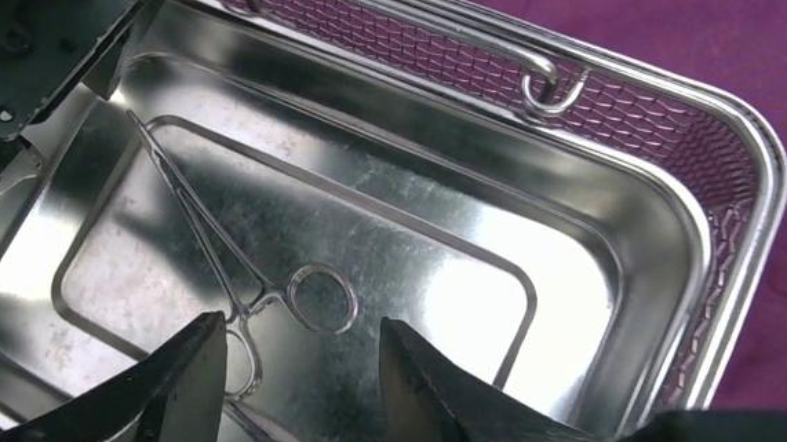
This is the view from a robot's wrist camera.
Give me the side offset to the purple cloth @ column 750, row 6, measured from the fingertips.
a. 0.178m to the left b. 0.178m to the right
b
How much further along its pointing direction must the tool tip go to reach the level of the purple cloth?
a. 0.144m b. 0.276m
a
